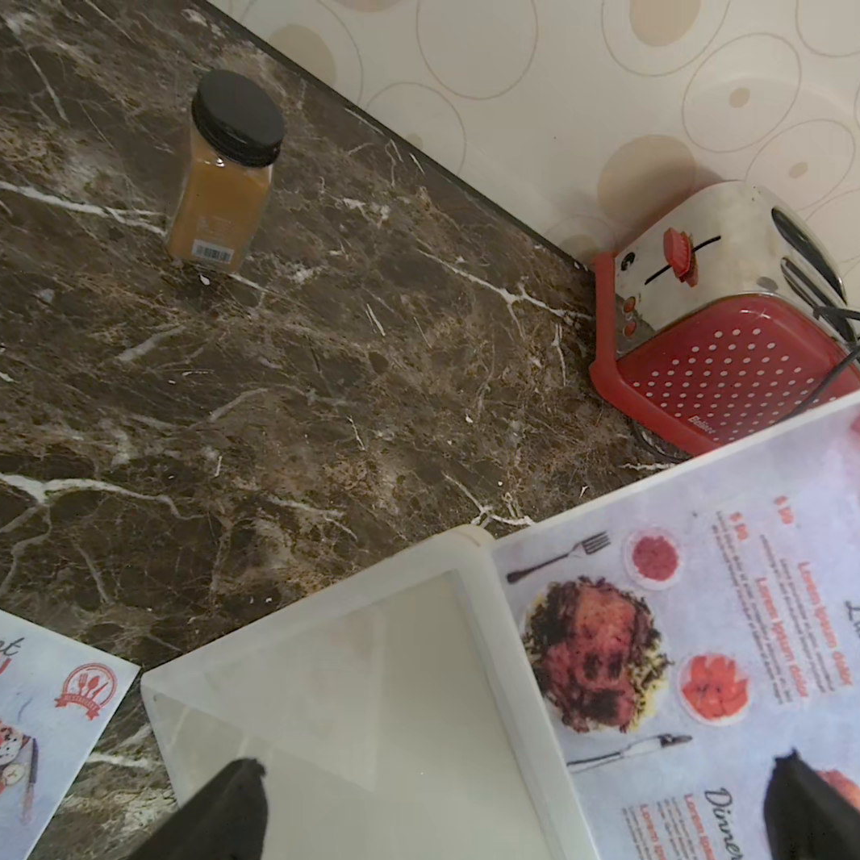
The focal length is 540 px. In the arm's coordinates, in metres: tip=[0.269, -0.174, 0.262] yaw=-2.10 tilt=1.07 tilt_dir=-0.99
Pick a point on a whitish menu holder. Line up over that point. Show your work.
Whitish menu holder: at (430, 849)
Going straight down, the gripper lands at: (195, 767)
Gap right in the picture ≈ 0.045 m
Gap up in the picture ≈ -0.021 m
Picture right, in the arm's axes = (cos(yaw), sin(yaw)) = (cos(-2.10), sin(-2.10)) = (-0.505, -0.863)
Picture up, in the arm's axes = (-sin(yaw), cos(yaw)) = (0.863, -0.505)
Move = gap right × picture right + gap up × picture up = 0.045 × (-0.505, -0.863) + (-0.021) × (0.863, -0.505) = (-0.041, -0.028) m
Target = tip + move = (0.269, -0.174) + (-0.041, -0.028) = (0.228, -0.202) m
Distance to move = √((-0.041)² + (-0.028)²) = 0.050 m
Already lined up (within 0.02 m)? 0.050 ≥ 0.02, so no
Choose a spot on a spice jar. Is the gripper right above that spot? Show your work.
Spice jar: at (236, 118)
Going straight down, the gripper lands at: (195, 767)
Gap right in the picture ≈ -0.064 m (as if seen from straight overhead; perspective puts the point's pixel right of the landing spot)
Gap up in the picture ≈ 0.279 m
Picture right, in the arm's axes = (cos(yaw), sin(yaw)) = (cos(-2.10), sin(-2.10)) = (-0.505, -0.863)
Picture up, in the arm's axes = (-sin(yaw), cos(yaw)) = (0.863, -0.505)
Move = gap right × picture right + gap up × picture up = -0.064 × (-0.505, -0.863) + 0.279 × (0.863, -0.505) = (0.273, -0.086) m
Target = tip + move = (0.269, -0.174) + (0.273, -0.086) = (0.542, -0.260) m
Distance to move = √(0.273² + (-0.086)²) = 0.286 m
Lined up (within 0.02 m)? 0.286 ≥ 0.02, so no
